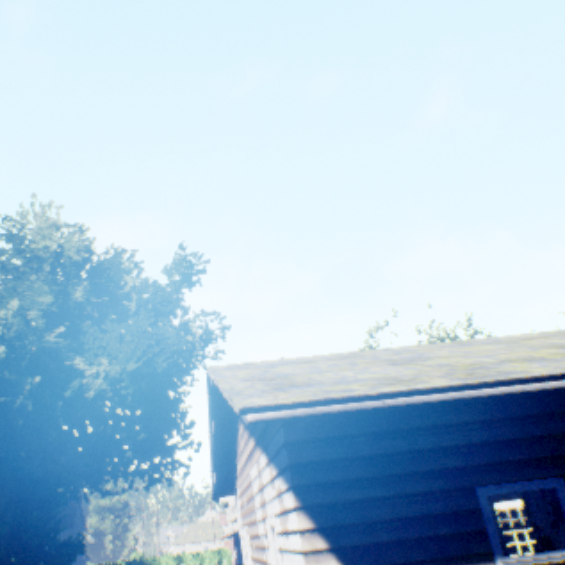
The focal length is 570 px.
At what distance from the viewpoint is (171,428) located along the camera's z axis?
1517 inches

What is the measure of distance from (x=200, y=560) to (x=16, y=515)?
4172 centimetres

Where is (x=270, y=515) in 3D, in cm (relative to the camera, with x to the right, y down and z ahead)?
(-24, 365, 875)

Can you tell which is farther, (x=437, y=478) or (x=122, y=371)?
(x=122, y=371)

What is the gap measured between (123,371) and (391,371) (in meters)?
28.1

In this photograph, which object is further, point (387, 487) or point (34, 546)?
point (34, 546)

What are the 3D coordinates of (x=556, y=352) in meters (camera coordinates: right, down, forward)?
(3.75, 1.03, 8.60)

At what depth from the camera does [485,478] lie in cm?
695

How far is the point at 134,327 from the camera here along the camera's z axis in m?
33.3

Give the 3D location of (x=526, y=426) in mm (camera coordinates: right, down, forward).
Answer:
(2850, 1779, 7287)

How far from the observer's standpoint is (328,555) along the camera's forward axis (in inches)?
249

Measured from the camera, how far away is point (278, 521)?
7.87m

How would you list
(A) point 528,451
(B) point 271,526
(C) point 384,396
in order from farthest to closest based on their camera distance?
(B) point 271,526 → (A) point 528,451 → (C) point 384,396

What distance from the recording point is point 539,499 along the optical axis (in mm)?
16994

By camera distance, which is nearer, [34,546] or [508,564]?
[508,564]

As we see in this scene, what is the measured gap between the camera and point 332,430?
6920 mm

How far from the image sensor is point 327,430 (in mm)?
6910

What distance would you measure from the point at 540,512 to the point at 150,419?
27.8 m

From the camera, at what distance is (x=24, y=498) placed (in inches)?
1459

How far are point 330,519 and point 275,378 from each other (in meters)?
2.26

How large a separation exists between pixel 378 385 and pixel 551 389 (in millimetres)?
1702

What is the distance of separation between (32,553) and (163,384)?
14.7 m

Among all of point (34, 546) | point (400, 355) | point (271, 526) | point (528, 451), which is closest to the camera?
point (528, 451)
